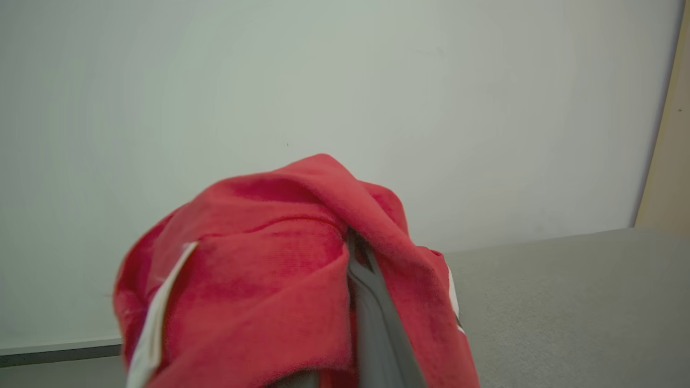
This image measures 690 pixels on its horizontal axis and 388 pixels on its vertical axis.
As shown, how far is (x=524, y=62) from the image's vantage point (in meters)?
0.75

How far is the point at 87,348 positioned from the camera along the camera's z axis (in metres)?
0.73

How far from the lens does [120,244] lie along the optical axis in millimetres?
684

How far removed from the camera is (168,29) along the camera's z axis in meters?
0.58

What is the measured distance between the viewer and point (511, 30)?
2.347 ft

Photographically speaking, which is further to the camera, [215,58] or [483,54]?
[483,54]

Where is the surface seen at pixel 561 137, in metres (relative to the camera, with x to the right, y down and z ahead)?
(0.719, -0.255, 0.845)

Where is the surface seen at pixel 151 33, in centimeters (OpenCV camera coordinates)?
(-44.0, -41.5, 57.6)

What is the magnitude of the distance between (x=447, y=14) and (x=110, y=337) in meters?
1.31

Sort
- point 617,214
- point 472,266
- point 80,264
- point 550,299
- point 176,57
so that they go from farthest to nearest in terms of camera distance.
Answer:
1. point 617,214
2. point 80,264
3. point 176,57
4. point 472,266
5. point 550,299

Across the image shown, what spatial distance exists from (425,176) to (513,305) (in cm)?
48.7

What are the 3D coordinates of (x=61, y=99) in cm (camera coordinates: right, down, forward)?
(-65.9, -27.0, 57.6)

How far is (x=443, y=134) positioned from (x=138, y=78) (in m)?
0.80

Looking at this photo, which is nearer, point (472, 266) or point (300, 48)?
point (472, 266)

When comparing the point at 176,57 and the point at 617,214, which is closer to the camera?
the point at 176,57

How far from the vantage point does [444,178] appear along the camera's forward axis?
808mm

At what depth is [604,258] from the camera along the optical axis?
1.588 ft

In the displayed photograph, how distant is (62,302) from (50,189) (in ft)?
1.04

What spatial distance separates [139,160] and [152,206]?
0.12 meters

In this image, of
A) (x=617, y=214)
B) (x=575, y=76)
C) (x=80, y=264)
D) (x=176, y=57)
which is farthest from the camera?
(x=617, y=214)

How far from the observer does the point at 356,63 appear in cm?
67.5

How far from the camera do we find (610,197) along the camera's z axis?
958 mm

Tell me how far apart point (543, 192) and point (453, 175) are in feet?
1.19
